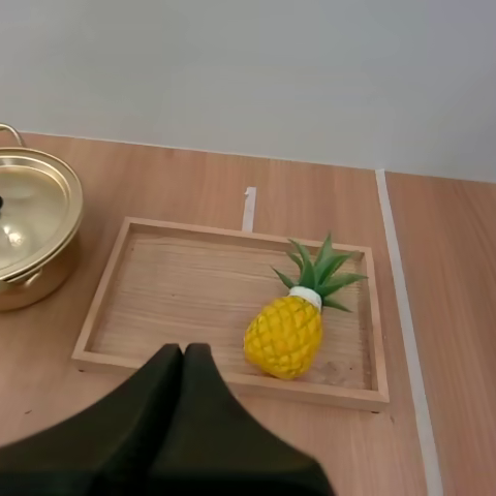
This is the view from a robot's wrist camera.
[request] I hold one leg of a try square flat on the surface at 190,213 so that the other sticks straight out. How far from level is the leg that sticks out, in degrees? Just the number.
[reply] 90
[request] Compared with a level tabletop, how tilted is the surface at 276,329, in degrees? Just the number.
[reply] 15
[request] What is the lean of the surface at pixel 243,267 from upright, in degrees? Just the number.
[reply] 89
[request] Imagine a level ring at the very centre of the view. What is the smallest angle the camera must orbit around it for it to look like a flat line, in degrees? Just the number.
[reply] 52
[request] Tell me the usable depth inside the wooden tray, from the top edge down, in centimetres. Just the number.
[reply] 1.6
